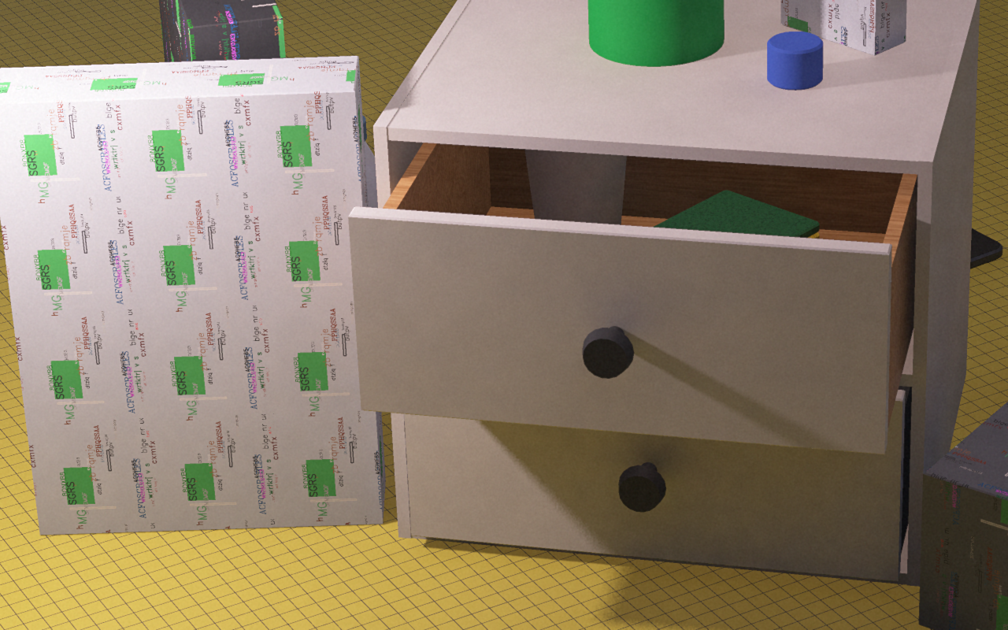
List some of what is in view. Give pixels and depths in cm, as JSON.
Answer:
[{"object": "box", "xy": [189, 294], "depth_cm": 178.6}]

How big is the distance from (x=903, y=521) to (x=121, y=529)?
471 mm

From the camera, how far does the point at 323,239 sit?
1.770 m

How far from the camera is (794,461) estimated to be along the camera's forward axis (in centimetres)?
174.3

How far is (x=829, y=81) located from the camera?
5.757ft

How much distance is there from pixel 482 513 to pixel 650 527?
0.331 ft

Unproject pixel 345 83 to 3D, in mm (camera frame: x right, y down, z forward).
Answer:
(-90, -132, 1737)

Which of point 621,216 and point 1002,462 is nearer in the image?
point 1002,462

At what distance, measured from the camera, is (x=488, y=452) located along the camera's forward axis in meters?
1.789

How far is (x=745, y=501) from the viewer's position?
1763 mm

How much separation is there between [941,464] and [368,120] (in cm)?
81.8

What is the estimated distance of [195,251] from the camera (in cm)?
177.4

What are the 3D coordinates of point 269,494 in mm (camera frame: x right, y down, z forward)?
(-141, 109, 1849)

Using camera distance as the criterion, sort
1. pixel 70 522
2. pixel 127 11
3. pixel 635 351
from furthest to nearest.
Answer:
1. pixel 127 11
2. pixel 70 522
3. pixel 635 351

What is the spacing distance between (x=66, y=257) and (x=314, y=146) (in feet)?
0.531

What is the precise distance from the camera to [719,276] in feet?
5.273

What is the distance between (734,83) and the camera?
1.758 metres
